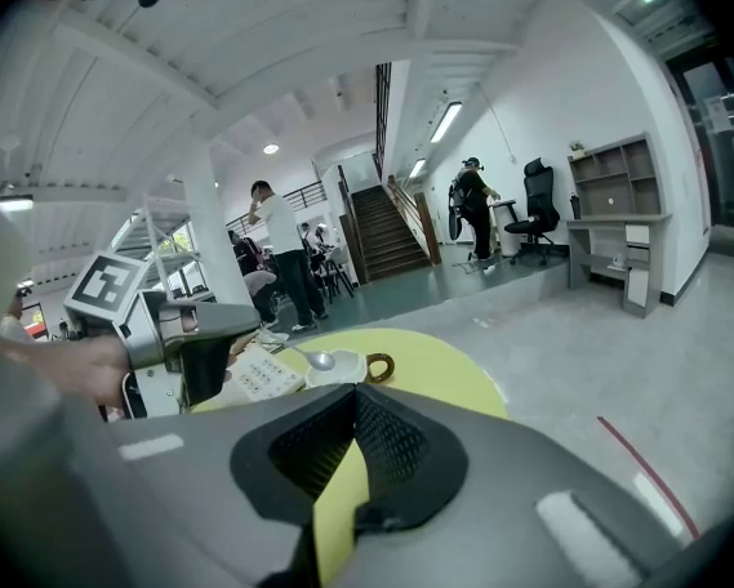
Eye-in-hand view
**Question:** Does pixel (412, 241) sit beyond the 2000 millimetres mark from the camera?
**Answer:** yes

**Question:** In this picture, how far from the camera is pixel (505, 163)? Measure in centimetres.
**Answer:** Maybe 208.1 centimetres.

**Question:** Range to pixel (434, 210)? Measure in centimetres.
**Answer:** The camera is 486.1 centimetres from pixel (434, 210).

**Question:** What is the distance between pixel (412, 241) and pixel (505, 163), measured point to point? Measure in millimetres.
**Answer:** 2174 millimetres or so.

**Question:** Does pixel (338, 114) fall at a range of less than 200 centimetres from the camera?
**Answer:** no

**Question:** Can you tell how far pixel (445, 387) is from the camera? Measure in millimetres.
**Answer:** 260 millimetres from the camera.

